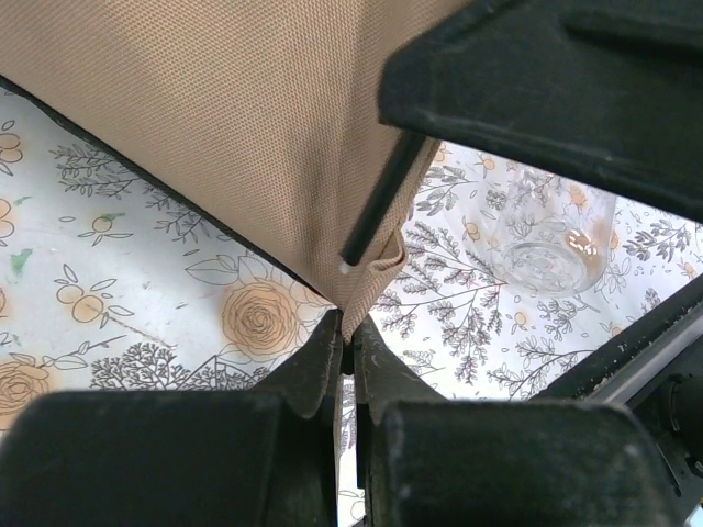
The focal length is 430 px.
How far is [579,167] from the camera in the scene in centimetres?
7.7

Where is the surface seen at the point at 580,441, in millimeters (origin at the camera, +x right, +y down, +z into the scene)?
(17, 13, 32)

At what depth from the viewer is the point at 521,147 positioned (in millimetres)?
80

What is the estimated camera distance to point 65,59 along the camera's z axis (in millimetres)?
121

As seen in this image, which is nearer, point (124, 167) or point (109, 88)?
point (109, 88)

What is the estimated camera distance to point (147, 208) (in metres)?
0.215

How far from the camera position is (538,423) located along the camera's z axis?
0.107 ft

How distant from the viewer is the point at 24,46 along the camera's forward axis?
0.123 m

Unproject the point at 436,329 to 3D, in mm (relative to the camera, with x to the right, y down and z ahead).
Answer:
(50, 37, 257)

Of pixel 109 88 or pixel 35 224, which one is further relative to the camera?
pixel 35 224

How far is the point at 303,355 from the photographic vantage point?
0.103 m

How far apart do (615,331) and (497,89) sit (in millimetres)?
306

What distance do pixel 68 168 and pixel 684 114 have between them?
0.783 feet

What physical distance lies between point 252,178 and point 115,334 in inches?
4.39

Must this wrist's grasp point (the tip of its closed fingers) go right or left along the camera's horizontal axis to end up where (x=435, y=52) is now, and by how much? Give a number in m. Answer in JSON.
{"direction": "right", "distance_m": 0.018}

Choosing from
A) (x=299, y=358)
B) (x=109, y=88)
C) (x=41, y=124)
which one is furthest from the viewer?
(x=41, y=124)

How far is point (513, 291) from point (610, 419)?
0.276m

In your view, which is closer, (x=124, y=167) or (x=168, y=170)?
(x=168, y=170)

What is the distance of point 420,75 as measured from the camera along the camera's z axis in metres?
0.083

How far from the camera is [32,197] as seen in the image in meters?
0.196

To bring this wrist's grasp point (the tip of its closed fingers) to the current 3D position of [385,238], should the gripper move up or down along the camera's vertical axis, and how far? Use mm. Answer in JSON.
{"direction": "up", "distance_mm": 28}

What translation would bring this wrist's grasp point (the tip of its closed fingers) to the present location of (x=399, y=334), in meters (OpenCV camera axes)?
(0.028, 0.019, 0.097)

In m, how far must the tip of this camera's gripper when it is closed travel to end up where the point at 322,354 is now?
0.045

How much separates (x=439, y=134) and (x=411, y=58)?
1.6 centimetres

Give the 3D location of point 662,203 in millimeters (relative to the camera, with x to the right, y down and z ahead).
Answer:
(53, -11, 72)

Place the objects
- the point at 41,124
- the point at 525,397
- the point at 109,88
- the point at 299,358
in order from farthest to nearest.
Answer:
the point at 525,397
the point at 41,124
the point at 109,88
the point at 299,358

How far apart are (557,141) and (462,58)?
0.023 metres
